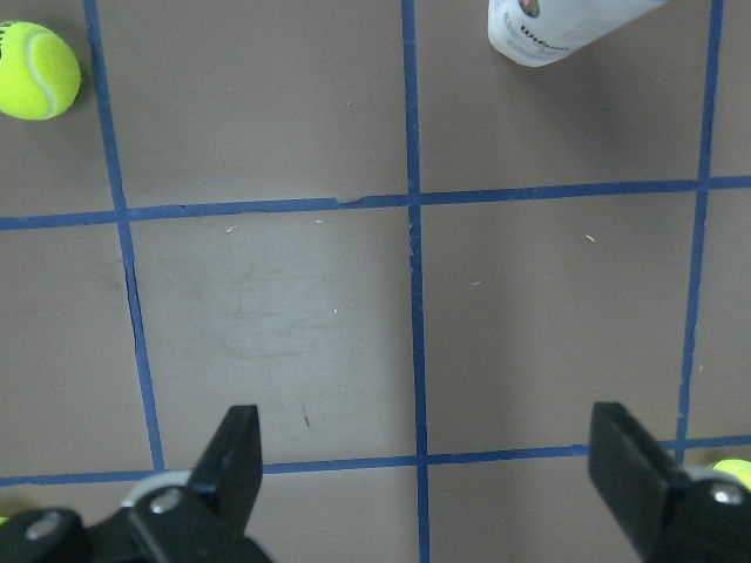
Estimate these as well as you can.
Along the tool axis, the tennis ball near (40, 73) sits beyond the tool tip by 0.239 m.
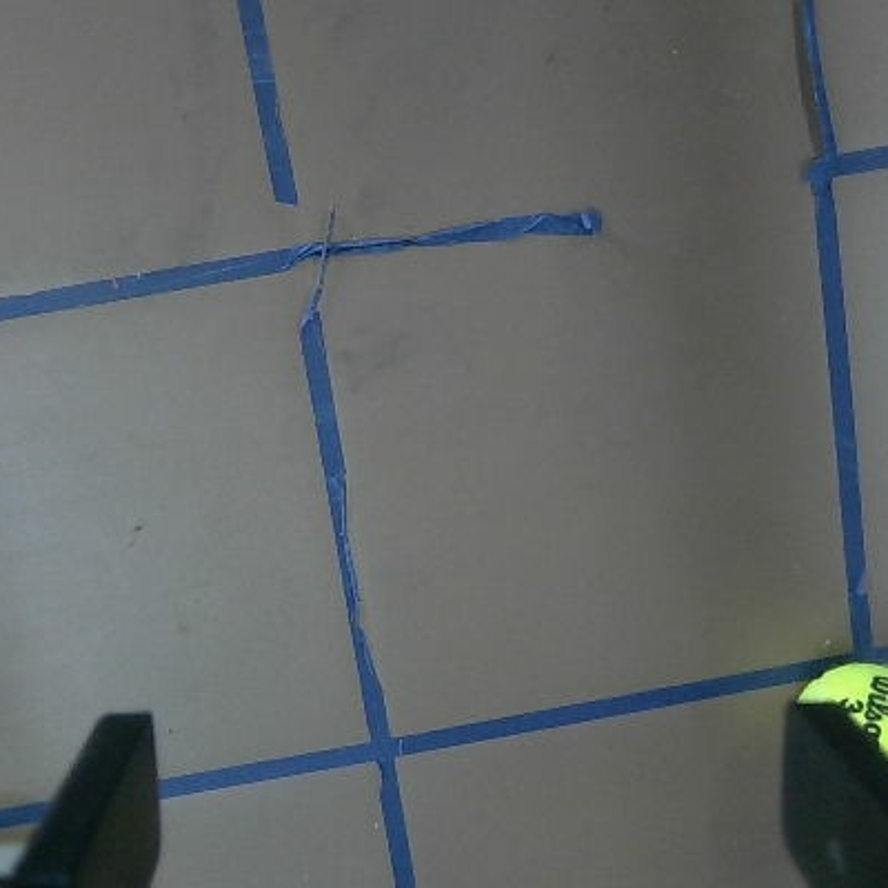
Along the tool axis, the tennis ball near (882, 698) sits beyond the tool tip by 0.282 m.
